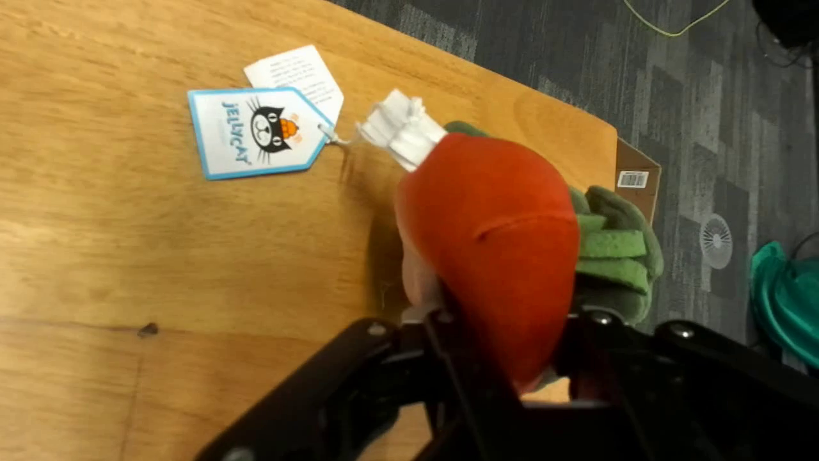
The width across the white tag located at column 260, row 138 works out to 3.3 cm.
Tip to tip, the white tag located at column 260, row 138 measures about 5.2 cm.
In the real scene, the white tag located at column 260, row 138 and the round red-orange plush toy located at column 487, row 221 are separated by 10.0 cm, point to point.
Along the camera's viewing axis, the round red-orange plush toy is 13.1 cm out.
